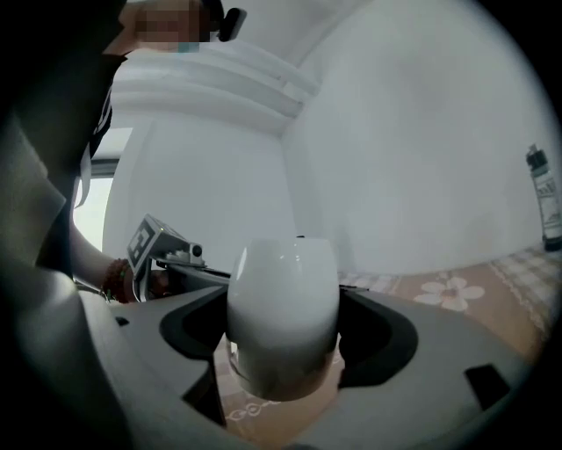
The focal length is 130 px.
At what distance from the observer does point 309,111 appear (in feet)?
2.348

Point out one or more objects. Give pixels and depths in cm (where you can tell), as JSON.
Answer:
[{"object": "dark bottle", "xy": [549, 197]}, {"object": "cup", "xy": [284, 307], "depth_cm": 5.7}]

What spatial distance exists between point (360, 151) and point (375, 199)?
225 millimetres

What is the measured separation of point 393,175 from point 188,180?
0.933 metres

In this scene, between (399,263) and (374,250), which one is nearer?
(399,263)

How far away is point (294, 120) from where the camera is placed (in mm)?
852

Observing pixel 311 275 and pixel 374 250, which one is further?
pixel 374 250

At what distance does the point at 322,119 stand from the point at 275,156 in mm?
430

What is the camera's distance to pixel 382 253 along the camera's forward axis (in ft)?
1.438

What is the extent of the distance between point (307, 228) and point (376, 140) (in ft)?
1.901

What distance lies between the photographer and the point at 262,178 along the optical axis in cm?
83.4

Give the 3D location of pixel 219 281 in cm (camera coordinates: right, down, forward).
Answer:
(-5.6, 5.4, 10.7)

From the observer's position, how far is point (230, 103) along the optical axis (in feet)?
2.195

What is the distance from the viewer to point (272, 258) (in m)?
0.062

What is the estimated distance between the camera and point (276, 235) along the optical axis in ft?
2.627

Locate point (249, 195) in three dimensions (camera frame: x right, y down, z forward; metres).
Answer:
(-0.193, -0.156, 0.764)

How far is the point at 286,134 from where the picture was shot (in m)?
0.945

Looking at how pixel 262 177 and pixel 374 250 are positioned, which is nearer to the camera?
pixel 374 250
